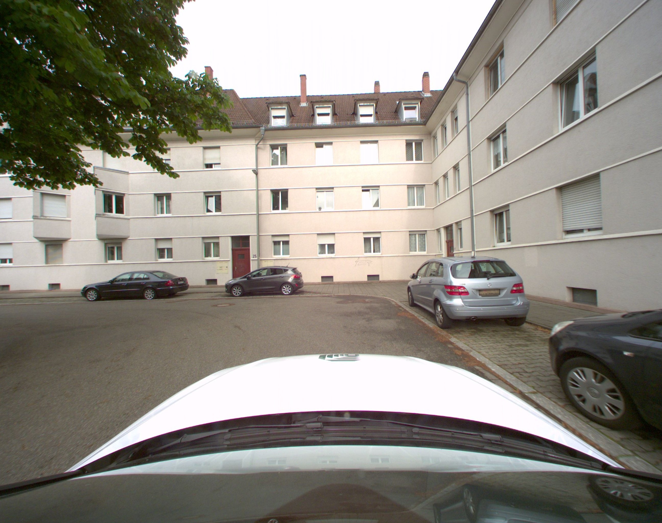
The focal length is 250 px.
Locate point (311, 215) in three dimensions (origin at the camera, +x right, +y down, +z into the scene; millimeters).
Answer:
(-1626, -2942, 16431)

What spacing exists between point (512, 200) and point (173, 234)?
61.5ft

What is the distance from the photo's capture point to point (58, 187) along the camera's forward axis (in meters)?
7.71

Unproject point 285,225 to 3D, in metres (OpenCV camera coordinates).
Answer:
(-3.36, -2.26, 16.47)

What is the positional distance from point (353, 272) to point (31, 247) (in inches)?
855

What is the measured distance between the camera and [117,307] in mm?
9954

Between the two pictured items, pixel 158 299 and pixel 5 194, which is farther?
pixel 5 194

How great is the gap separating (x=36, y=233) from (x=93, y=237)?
2800 millimetres

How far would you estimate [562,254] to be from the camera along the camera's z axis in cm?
699

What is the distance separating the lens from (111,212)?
59.6 ft

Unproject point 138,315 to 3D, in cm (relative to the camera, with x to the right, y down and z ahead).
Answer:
(-627, 175, 786)

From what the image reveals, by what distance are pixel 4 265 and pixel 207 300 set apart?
1757 cm

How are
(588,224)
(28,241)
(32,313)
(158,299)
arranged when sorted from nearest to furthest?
1. (588,224)
2. (32,313)
3. (158,299)
4. (28,241)

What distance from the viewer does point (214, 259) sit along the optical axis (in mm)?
16667

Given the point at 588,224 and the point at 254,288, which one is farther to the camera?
the point at 254,288

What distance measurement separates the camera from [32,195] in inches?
659

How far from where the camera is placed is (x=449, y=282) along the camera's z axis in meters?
5.24

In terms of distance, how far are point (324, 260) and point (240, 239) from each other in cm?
581

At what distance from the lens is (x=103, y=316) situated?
8.22 meters

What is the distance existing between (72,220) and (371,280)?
67.0 feet

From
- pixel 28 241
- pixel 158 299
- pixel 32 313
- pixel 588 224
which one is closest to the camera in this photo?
pixel 588 224

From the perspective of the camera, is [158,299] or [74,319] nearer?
[74,319]

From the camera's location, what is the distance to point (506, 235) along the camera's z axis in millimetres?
9619
